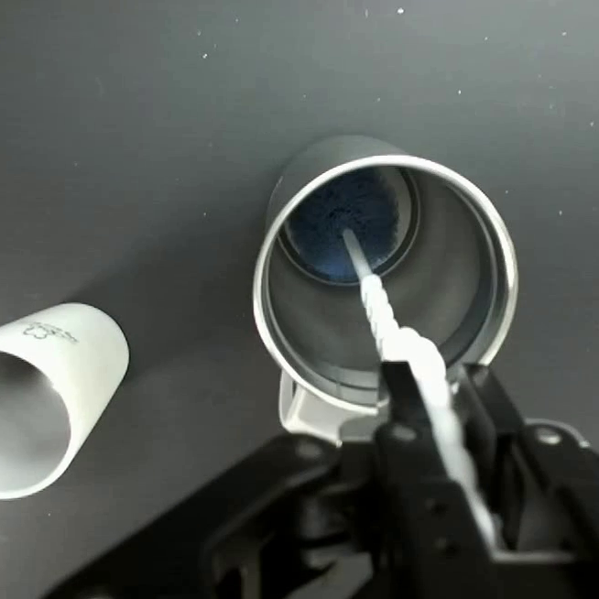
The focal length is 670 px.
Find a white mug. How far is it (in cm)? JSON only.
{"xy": [18, 383], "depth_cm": 43.3}
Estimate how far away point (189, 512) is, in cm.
10.2
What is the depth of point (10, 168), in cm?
42.5
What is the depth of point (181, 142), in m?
0.422
